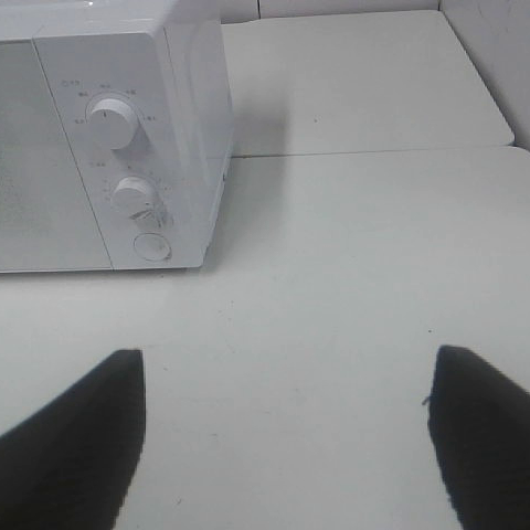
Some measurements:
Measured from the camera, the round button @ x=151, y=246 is 54cm away.
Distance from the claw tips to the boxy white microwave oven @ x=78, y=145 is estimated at 41cm.
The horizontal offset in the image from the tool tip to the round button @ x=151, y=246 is 12cm to the left.
